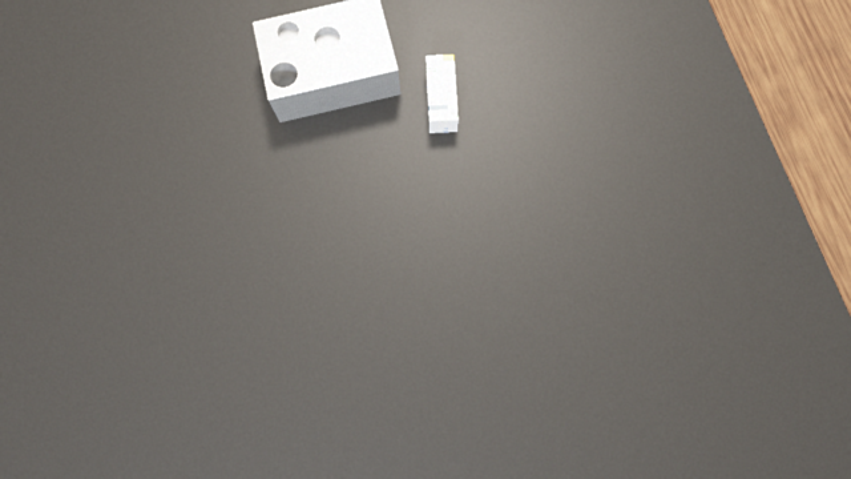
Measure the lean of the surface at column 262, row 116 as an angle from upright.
90 degrees
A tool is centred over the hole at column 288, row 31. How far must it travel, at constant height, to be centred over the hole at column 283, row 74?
0.05 m
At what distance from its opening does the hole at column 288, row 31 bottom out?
0.01 m
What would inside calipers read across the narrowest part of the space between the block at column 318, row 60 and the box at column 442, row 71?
0.03 m
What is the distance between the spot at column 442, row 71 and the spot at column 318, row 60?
0.12 m
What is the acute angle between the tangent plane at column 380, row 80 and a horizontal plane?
89 degrees
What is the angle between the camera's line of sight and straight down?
16 degrees
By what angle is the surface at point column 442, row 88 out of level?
0 degrees
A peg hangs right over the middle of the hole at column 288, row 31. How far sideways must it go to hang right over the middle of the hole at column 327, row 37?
0.04 m
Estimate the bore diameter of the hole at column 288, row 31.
0.02 m
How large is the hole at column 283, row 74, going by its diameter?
0.03 m
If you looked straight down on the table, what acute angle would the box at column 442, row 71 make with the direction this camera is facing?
1 degree
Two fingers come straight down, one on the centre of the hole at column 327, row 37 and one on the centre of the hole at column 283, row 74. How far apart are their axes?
0.06 m
